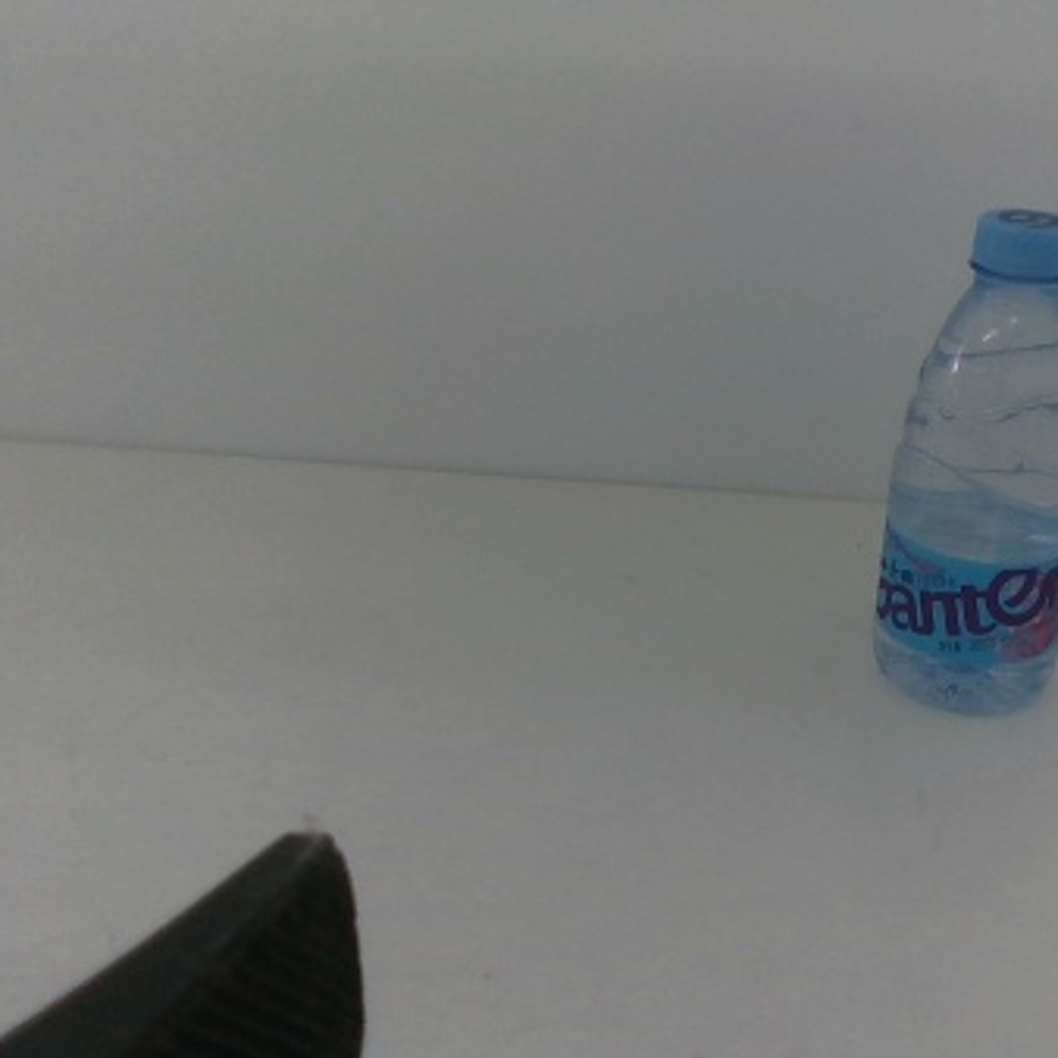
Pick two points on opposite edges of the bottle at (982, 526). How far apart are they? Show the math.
Actual size ≈ 16.6 cm
Opposite edges: (952, 708), (1035, 211)
Apparent size = √((1035 - 952)² + (708 - 211)²) = 504 px
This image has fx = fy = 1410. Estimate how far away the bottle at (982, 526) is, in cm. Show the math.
Depth = focal length × actual size / apparent size = 1410 × 16.6 / 504 = 46.4 cm
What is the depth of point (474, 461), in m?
0.66
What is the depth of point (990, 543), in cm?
45.4
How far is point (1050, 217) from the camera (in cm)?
43.6
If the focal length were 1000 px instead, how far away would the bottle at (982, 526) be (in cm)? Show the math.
Depth = focal length × actual size / apparent size = 1000 × 16.6 / 504 = 32.9 cm
